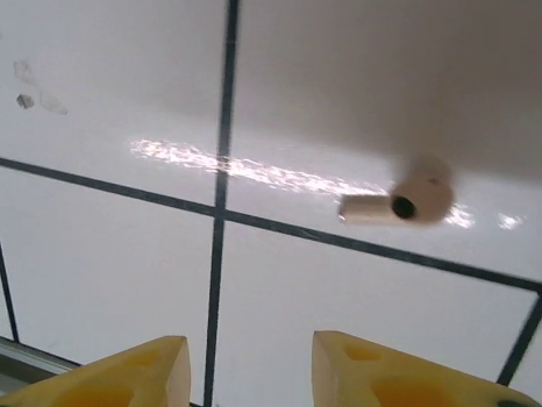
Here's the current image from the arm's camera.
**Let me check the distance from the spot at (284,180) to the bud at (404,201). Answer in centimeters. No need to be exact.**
4

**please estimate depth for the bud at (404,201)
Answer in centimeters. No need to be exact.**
12

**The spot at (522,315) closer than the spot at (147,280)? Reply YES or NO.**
YES

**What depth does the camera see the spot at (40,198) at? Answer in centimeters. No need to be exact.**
17

